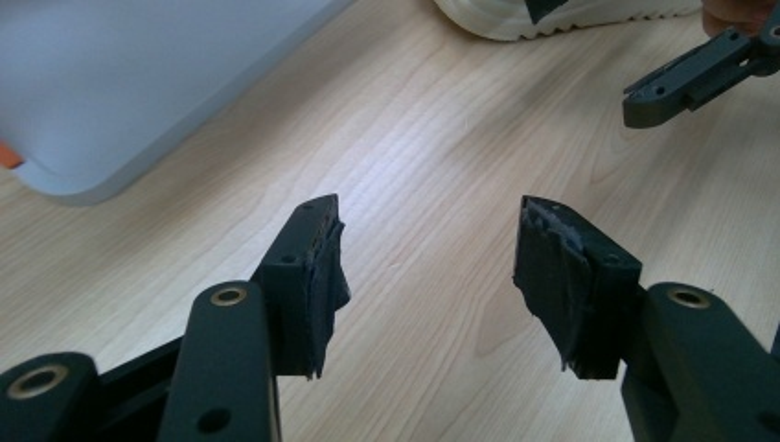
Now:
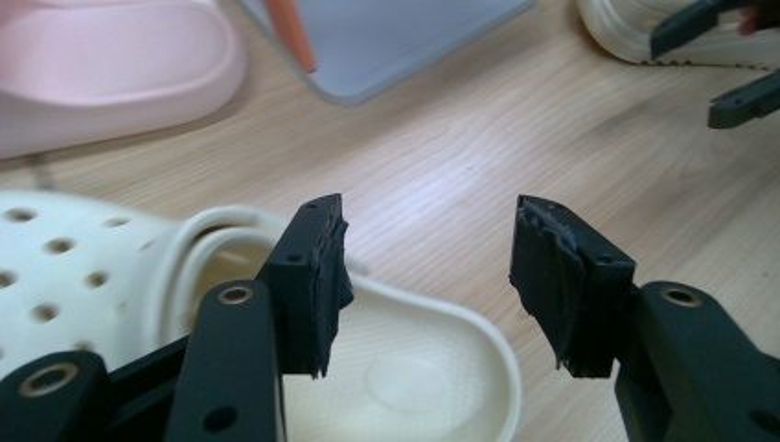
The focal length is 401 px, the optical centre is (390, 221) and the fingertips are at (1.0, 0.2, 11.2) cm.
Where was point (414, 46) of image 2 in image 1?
[193, 86]
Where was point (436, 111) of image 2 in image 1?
[243, 174]
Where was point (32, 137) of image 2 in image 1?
out of view
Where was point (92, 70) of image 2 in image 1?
out of view
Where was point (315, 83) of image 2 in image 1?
[25, 183]
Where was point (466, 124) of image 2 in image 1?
[289, 183]
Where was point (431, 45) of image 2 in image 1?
[219, 77]
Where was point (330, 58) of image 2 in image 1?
[52, 137]
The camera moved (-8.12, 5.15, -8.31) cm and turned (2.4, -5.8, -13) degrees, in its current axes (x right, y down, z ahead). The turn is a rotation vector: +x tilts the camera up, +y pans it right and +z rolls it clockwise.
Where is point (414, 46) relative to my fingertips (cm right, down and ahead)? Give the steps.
Match in image 1: (193, 86)
Lens distortion: small
Corrected for the turn = (193, 86) rotated by (-2.4, 5.8, 13) degrees = (274, 75)
Shift in x = 274 - 414 = -140 px
Pixels from centre = 274 - 390 = -116 px
Depth = (focal length * move right - pixels from centre * move ahead) / shift = (401 * (-8.12) - (-116) * (-8.31)) / (-140) = (-3256.12 - 963.96) / (-140) = -4220.08 / (-140) = 30.1 cm
Right of the camera = (x - centre x) * depth / focal length = (414 - 390) * 30.1 / 401 = 1.8 cm
Down from the camera = (y - centre y) * depth / focal length = (46 - 221) * 30.1 / 401 = -13.1 cm
Offset = (right, down, depth) - fingertips = (1.8, -13.1, 30.1) - (1.0, 0.2, 11.2) = (0.8, -13.3, 18.9) cm
Between the fingers? no
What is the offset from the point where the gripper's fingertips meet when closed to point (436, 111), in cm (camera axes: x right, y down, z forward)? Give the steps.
Match in image 1: (243, 174)
Lens distortion: small
Corrected for the turn = (243, 174) rotated by (-2.4, 5.8, 13) degrees = (300, 166)
Shift in x = 300 - 436 = -136 px
Pixels from centre = 300 - 390 = -90 px
Depth = (focal length * move right - pixels from centre * move ahead) / shift = (401 * (-8.12) - (-90) * (-8.31)) / (-136) = (-3256.12 - 747.9) / (-136) = -4004.02 / (-136) = 29.4 cm
Right of the camera = (x - centre x) * depth / focal length = (436 - 390) * 29.4 / 401 = 3.4 cm
Down from the camera = (y - centre y) * depth / focal length = (111 - 221) * 29.4 / 401 = -8.1 cm
Offset = (right, down, depth) - fingertips = (3.4, -8.1, 29.4) - (1.0, 0.2, 11.2) = (2.4, -8.3, 18.2) cm
Between the fingers? no
